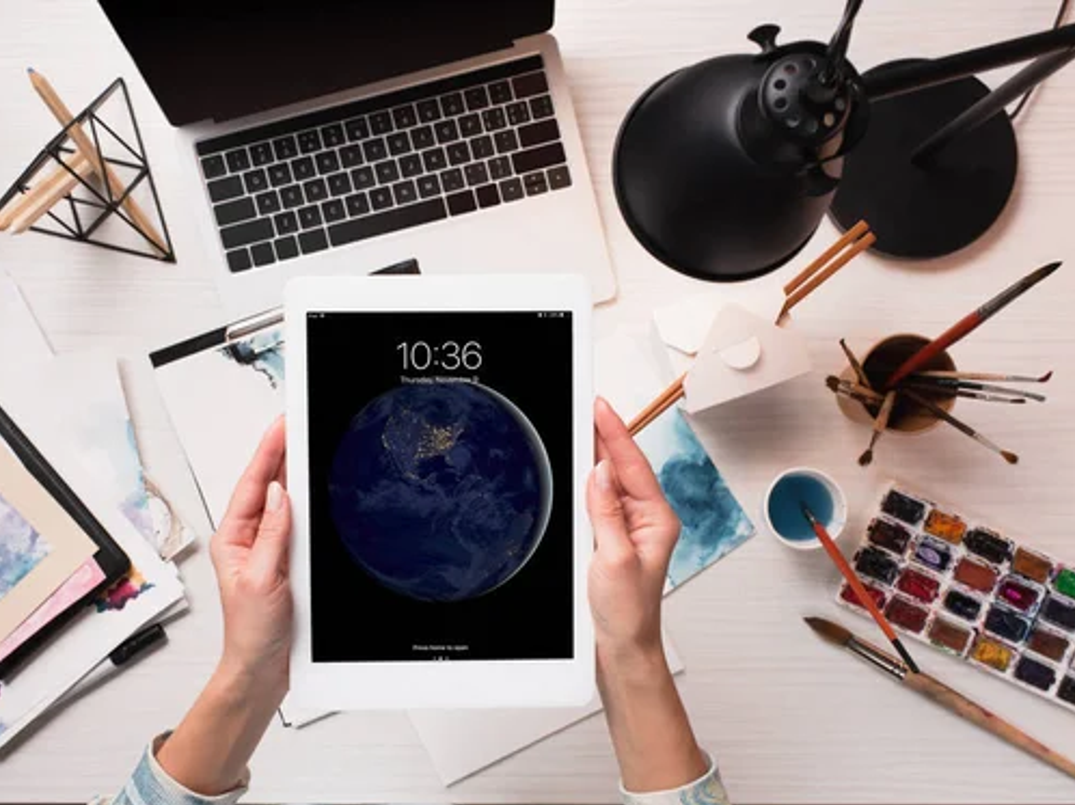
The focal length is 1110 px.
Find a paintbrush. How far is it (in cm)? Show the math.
Position in the image: (858, 585)
Edges: (801, 501), (916, 670)
Apparent size = √((916 − 801)² + (670 − 501)²) = 204 px
Real size ≈ 13.7 cm
Distance = focal length × real size ÷ apparent size = 1110 × 13.7 ÷ 204 = 74.5 cm
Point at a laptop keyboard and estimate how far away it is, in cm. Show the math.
Position in the image: (383, 165)
Edges: (214, 208), (555, 121)
Apparent size = √((555 − 214)² + (208 − 121)²) = 352 px
Real size ≈ 25.0 cm
Distance = focal length × real size ÷ apparent size = 1110 × 25.0 ÷ 352 = 78.8 cm
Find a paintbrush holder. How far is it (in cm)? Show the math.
Position in the image: (881, 374)
Edges: (886, 432), (909, 333)
Apparent size = √((909 − 886)² + (432 − 333)²) = 102 px
Real size ≈ 7.1 cm
Distance = focal length × real size ÷ apparent size = 1110 × 7.1 ÷ 102 = 77.3 cm
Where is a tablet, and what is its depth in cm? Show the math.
Position in the image: (441, 493)
Edges: (437, 277), (441, 704)
Apparent size = √((441 − 437)² + (704 − 277)²) = 427 px
Real size ≈ 26.9 cm
Distance = focal length × real size ÷ apparent size = 1110 × 26.9 ÷ 427 = 69.9 cm
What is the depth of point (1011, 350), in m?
0.797
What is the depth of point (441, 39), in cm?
75.9
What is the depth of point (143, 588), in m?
0.811
